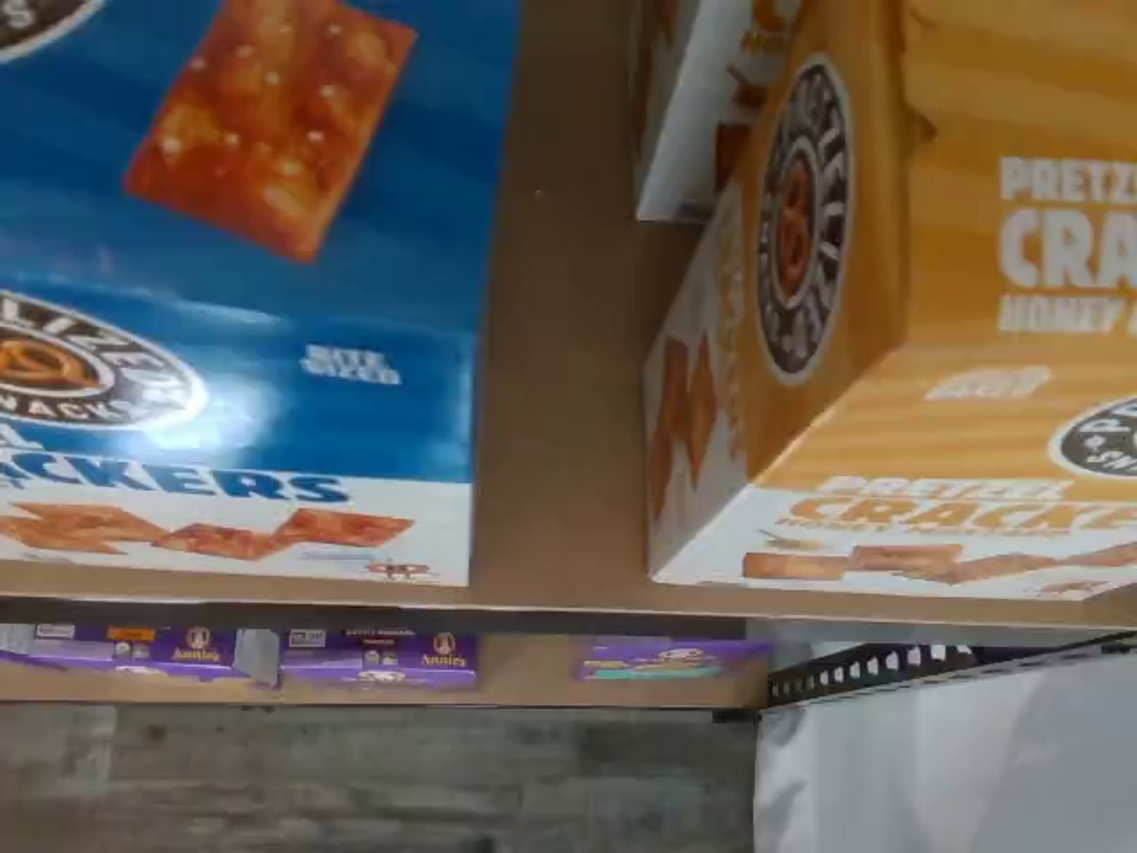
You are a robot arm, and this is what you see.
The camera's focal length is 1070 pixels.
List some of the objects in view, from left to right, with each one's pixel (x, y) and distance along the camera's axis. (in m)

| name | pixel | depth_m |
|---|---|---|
| purple snack box | [199, 653] | 0.761 |
| blue cracker box | [244, 244] | 0.133 |
| purple snack box | [357, 656] | 0.770 |
| purple snack box | [606, 658] | 0.840 |
| white box | [702, 71] | 0.292 |
| orange pretzel cracker box | [892, 356] | 0.142 |

